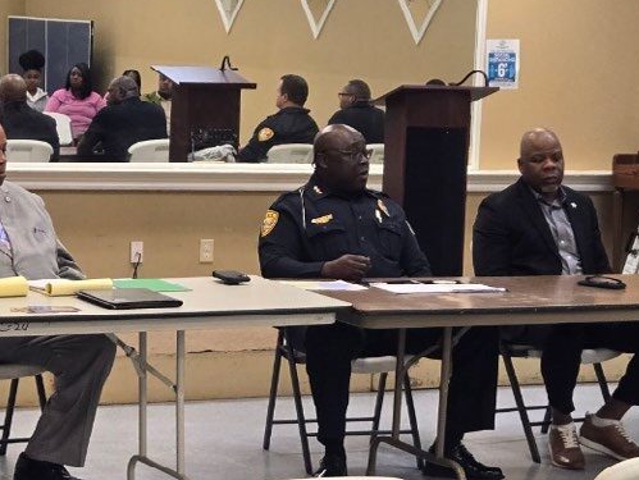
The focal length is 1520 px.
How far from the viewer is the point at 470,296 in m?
4.82

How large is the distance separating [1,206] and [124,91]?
3.23 meters

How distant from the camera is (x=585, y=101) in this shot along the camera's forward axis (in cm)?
899

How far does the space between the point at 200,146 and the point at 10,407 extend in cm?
330

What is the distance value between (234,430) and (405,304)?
4.61 ft

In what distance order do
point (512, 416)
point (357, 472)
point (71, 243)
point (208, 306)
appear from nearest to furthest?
point (208, 306), point (357, 472), point (512, 416), point (71, 243)

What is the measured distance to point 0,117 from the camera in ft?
25.6

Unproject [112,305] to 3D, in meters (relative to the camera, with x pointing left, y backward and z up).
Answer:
(0.58, -4.20, -0.18)

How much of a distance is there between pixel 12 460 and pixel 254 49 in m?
3.76

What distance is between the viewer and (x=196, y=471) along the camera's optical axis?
5141 mm

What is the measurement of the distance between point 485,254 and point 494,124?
3199 mm

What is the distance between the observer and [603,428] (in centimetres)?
553

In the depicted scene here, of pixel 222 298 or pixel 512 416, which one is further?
pixel 512 416

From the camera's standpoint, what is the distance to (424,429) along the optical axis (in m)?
5.92

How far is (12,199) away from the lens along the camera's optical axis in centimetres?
496

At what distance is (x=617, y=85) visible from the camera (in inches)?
357

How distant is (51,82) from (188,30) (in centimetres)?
80

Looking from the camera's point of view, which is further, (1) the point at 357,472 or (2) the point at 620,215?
(2) the point at 620,215

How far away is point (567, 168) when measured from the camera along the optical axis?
896cm

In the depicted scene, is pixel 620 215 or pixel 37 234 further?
pixel 620 215

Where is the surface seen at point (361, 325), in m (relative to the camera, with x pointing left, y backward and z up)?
(-0.12, -4.48, -0.25)

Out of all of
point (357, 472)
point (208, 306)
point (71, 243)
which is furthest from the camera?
point (71, 243)

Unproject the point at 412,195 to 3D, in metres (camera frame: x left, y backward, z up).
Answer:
(-0.41, -6.76, 0.20)
